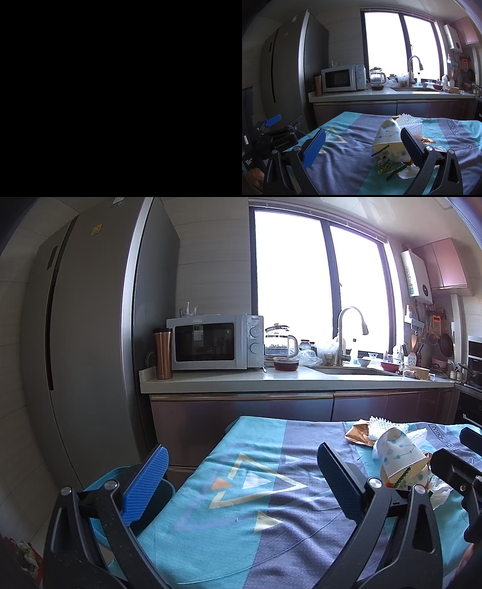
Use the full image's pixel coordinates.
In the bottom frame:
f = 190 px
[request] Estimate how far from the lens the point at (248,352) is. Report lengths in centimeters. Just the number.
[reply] 84.7
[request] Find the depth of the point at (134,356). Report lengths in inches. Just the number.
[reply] 23.9
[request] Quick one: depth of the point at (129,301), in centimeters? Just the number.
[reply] 52.5
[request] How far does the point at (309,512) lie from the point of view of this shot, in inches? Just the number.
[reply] 8.0
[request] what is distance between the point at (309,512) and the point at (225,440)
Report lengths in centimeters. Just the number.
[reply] 24.7
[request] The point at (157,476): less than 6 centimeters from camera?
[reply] no
